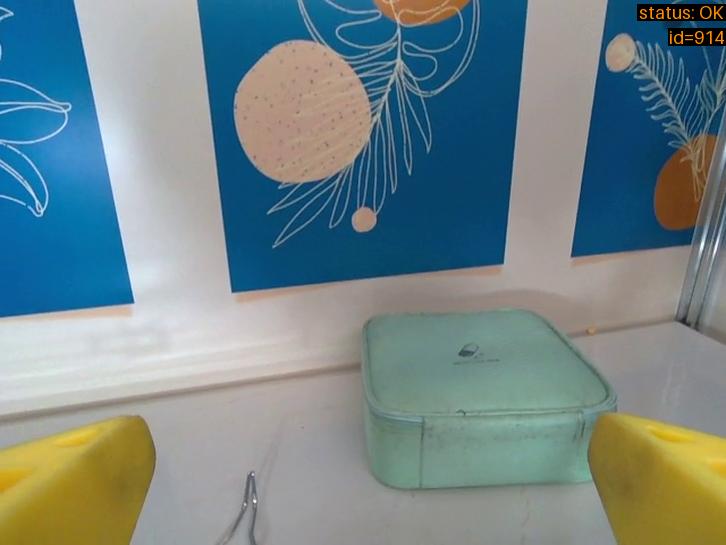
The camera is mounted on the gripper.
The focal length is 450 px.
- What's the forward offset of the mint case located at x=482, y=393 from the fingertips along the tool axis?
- ~28.2cm
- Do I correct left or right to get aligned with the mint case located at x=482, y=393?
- right
